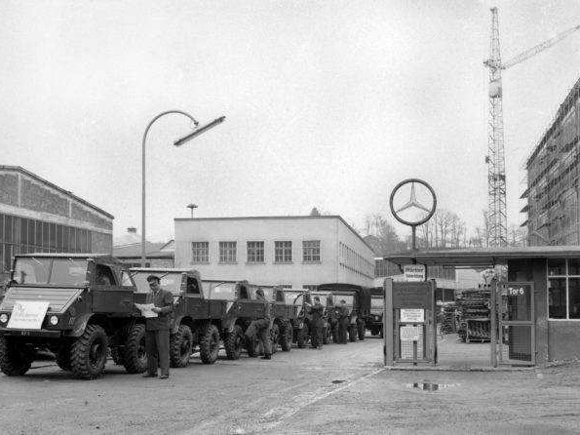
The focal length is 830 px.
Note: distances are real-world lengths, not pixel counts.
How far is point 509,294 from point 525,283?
45cm

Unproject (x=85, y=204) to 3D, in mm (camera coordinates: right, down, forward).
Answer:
(-12500, -804, 50551)

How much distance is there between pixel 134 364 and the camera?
53.1 ft

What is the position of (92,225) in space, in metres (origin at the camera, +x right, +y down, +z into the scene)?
(-12.29, 0.51, 51.42)

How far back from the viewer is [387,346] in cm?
1847

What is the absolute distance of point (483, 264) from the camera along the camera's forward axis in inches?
811

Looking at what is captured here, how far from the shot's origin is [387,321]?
1833 cm

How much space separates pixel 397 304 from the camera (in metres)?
18.4

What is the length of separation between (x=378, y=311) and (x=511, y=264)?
2132cm

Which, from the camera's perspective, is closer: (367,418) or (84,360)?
(367,418)

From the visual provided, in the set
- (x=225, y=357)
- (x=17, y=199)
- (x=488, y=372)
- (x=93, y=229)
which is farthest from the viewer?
(x=93, y=229)

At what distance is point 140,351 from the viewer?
54.4ft

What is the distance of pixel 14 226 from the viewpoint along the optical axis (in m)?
42.2

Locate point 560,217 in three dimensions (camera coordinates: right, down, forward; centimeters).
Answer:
(2185, 4, 6673)

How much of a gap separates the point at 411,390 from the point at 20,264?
7628 millimetres

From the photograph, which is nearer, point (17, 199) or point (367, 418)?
point (367, 418)

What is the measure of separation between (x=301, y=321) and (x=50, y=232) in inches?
901

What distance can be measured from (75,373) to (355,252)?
64.5 meters

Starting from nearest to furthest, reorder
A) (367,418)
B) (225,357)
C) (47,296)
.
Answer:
(367,418), (47,296), (225,357)

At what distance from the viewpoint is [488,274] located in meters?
38.0

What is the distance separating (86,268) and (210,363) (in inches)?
199

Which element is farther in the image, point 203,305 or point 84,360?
point 203,305

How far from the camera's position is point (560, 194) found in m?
66.9
